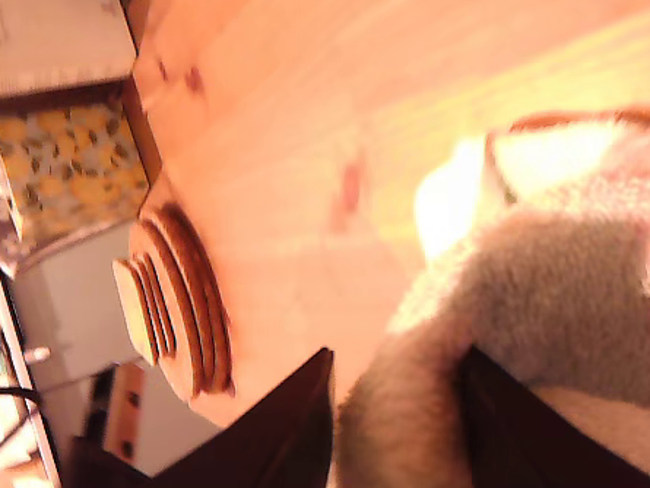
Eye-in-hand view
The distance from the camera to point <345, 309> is thirty-nine centimetres.
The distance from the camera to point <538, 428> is nine centimetres.
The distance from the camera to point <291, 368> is forty-nine centimetres.
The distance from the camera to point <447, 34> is twenty-four centimetres.
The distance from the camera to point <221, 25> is forty-four centimetres.
